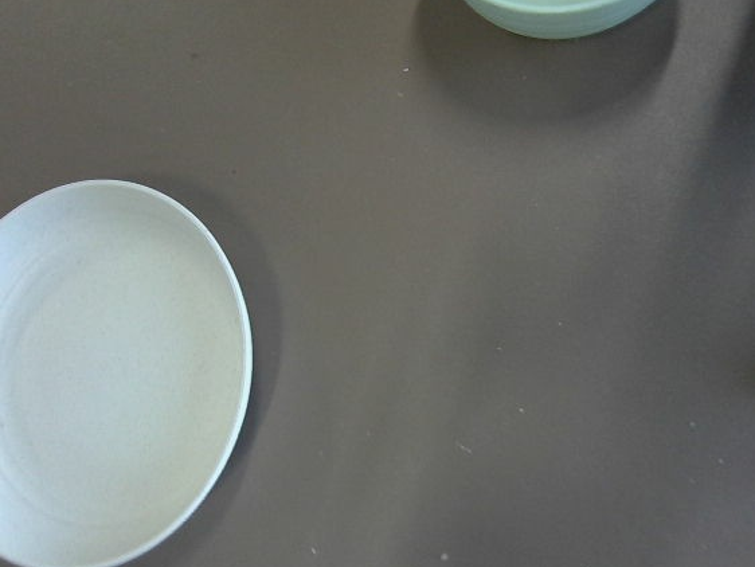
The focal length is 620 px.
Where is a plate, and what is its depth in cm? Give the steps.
Pixel: (126, 327)
Edge pixels: (125, 182), (125, 560)
Size in the image = 560 - 182 = 378 px
Actual size ~ 19.3 cm
Depth = focal length * actual size / size in the image = 620 * 19.3 / 378 = 31.7 cm
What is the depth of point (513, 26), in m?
0.28
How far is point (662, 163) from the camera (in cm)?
29.4
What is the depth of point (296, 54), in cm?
34.9
